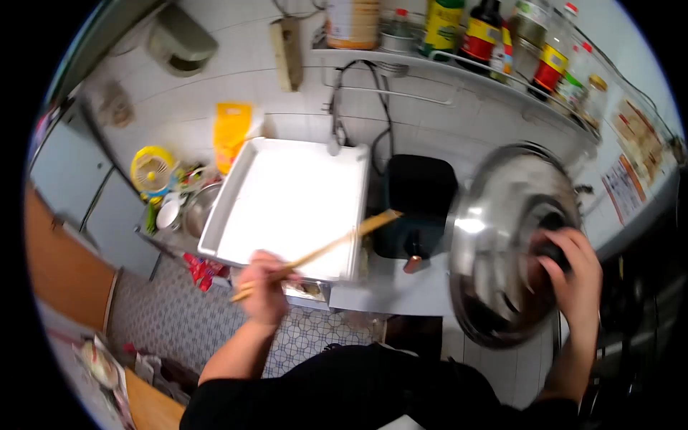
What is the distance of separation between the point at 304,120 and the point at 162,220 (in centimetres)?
71.4

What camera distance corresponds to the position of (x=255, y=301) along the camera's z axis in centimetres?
24.0

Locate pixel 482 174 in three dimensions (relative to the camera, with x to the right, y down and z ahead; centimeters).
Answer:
(16.1, -5.3, 25.6)

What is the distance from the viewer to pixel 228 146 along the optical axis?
0.63m

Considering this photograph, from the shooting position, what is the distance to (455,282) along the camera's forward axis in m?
0.24

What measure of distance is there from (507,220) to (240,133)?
0.71m

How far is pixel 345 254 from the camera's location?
453 mm

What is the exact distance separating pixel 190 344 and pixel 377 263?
5.284ft

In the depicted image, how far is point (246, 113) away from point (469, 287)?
0.69 meters

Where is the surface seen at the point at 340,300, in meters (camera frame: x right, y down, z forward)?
(-0.058, 0.268, 0.656)

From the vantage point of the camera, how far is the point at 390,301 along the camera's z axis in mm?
673

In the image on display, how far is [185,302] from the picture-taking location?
4.154ft

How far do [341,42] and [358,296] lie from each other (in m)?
0.66

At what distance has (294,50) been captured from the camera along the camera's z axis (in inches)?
15.20

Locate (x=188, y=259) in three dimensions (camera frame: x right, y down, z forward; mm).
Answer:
(-994, 255, 986)

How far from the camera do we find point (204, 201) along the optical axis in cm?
68.2

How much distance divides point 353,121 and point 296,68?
0.793ft

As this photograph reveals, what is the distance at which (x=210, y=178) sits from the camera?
680 millimetres
